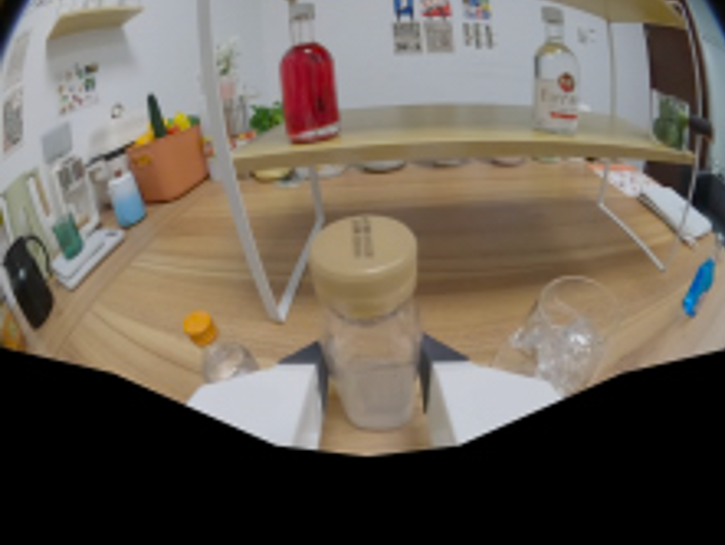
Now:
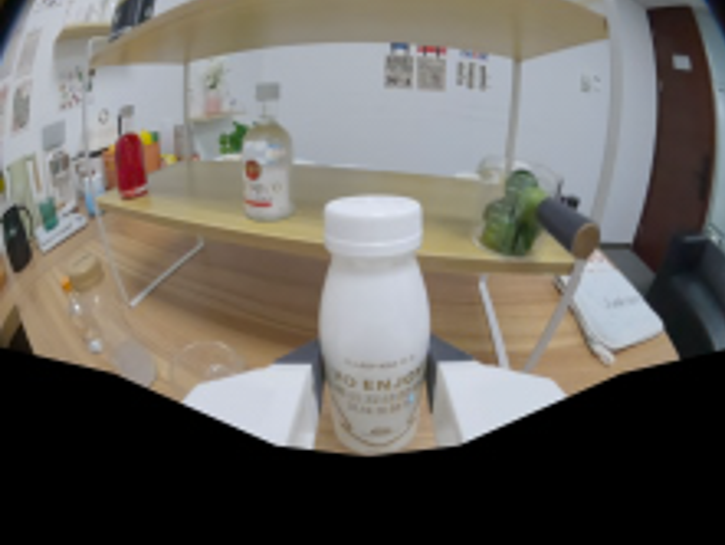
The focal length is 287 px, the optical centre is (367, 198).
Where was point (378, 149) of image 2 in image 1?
hidden
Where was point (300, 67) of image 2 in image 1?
hidden
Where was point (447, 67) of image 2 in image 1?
[454, 29]
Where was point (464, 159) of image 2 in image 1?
hidden
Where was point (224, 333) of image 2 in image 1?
[446, 301]
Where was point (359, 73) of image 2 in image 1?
[367, 44]
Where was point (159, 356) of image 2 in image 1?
hidden
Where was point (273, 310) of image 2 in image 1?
[473, 260]
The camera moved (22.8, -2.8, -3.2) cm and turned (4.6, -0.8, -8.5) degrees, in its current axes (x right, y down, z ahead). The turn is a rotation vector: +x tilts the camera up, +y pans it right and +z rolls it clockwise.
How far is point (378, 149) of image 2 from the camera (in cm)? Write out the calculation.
In image 1: hidden, so can't triangulate
Depth by eye ≈ 202.1 cm
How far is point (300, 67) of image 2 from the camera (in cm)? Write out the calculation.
In image 1: hidden, so can't triangulate
Depth by eye ≈ 190.3 cm
